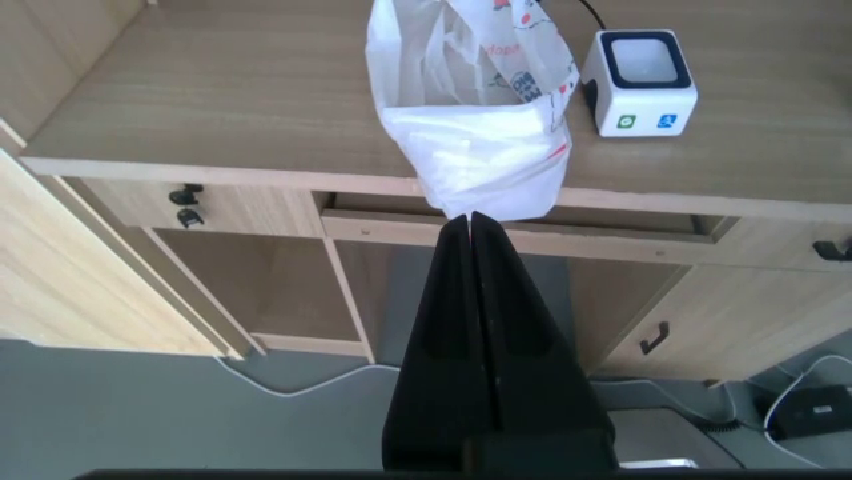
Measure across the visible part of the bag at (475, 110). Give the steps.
Real span ≈ 16.5 cm
Endpoints: (377, 110), (565, 110)
Apparent span = 565 - 377 = 188 px
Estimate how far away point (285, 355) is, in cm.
102.9
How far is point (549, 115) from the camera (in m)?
0.346
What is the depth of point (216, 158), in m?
0.454
